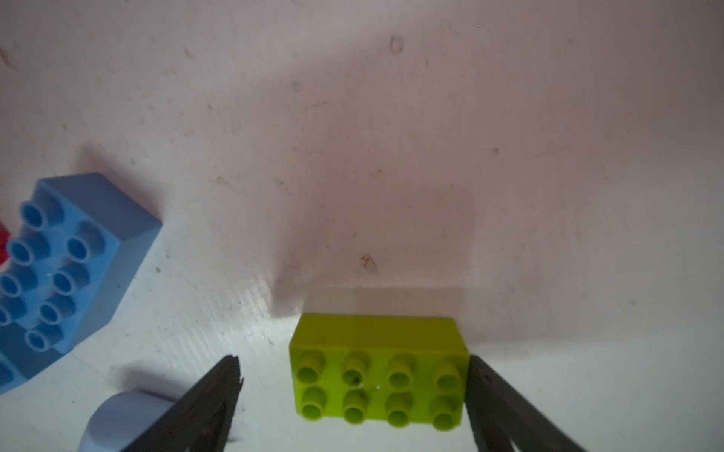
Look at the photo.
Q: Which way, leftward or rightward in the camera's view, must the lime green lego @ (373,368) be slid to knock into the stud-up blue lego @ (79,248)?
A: leftward
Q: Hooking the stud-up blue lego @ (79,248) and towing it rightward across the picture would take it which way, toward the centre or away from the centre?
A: toward the centre
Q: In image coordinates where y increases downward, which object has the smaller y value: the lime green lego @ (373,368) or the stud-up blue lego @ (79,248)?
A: the stud-up blue lego
